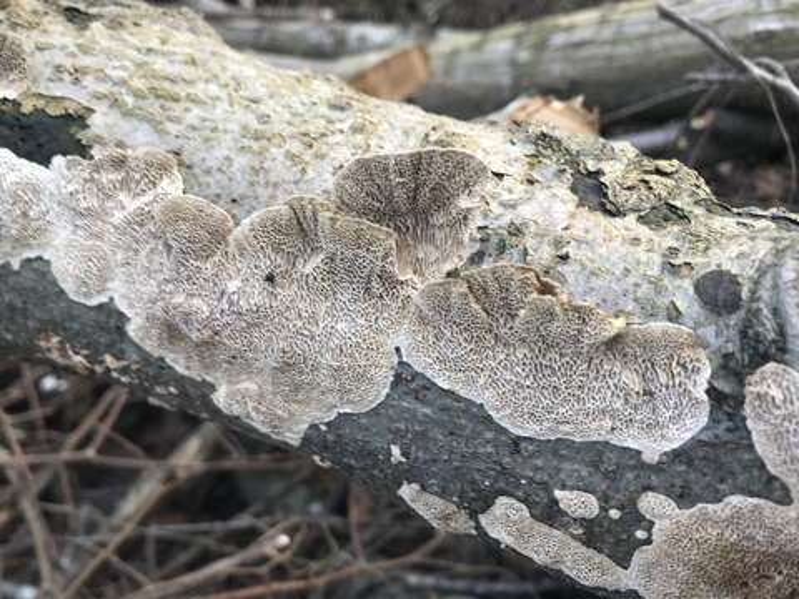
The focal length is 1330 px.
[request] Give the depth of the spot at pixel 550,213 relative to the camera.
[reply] 0.296 metres.
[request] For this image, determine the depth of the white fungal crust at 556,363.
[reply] 0.272 metres.
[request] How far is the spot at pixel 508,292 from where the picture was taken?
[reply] 0.272 metres.
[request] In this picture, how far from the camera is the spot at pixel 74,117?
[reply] 0.312 metres.
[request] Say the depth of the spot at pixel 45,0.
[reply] 0.334 metres.
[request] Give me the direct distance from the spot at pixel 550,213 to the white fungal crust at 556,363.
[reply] 0.040 metres.
